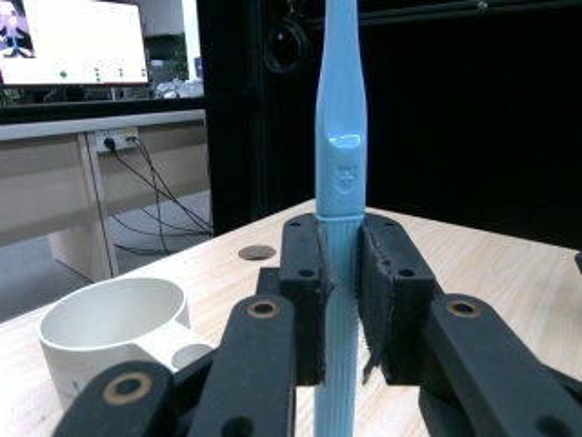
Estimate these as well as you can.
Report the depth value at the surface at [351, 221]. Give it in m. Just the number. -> 0.099
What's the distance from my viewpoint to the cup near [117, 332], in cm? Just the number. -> 25.6
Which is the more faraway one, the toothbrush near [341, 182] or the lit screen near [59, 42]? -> lit screen
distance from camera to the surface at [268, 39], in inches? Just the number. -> 50.5
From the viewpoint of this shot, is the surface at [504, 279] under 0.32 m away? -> no
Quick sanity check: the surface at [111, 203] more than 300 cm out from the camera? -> no
